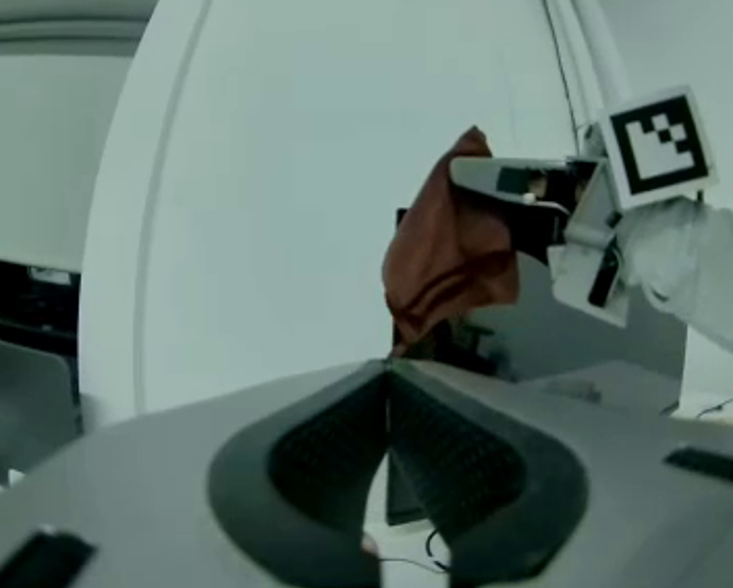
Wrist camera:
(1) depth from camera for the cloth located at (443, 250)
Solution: 0.251 meters
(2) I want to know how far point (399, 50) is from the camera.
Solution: 0.549 meters
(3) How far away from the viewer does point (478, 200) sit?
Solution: 0.244 meters
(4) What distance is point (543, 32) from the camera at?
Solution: 0.683 meters
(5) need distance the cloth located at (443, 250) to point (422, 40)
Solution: 0.633 meters
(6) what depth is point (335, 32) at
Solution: 0.506 meters
